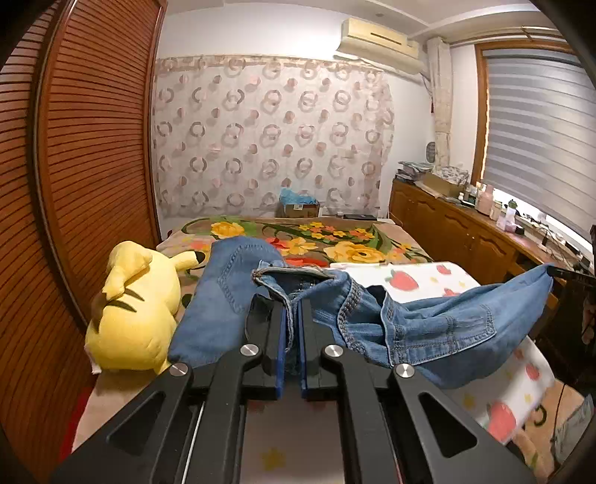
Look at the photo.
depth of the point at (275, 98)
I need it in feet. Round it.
6 ft

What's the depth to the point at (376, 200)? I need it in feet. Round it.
7 ft

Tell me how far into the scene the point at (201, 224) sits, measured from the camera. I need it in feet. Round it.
4 ft

